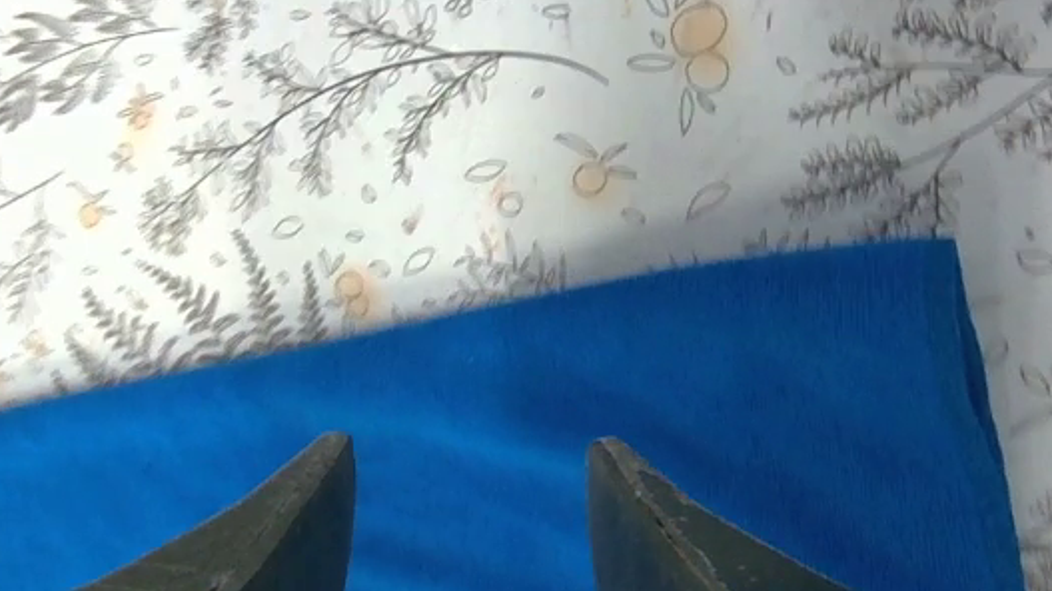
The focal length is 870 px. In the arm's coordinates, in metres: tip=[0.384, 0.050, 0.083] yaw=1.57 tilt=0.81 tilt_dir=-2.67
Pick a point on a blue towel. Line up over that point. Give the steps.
Blue towel: at (779, 370)
Going straight down, the gripper lands at: (602, 369)
Offset right in the picture ≈ 0.042 m
Offset up in the picture ≈ 0.004 m
Picture right, in the arm's axes = (cos(yaw), sin(yaw)) = (cos(1.57), sin(1.57)) = (0.001, 1.000)
Picture up, in the arm's axes = (-sin(yaw), cos(yaw)) = (-1.000, 0.001)
Move = offset right * picture right + offset up * picture up = 0.042 * (0.001, 1.000) + 0.004 * (-1.000, 0.001) = (-0.004, 0.042) m
Target = tip + move = (0.384, 0.050) + (-0.004, 0.042) = (0.380, 0.092) m
Distance to move = sqrt((-0.004)^2 + 0.042^2) = 0.042 m
Lined up to begin with (within 0.02 m)? 0.042 >= 0.02, so no
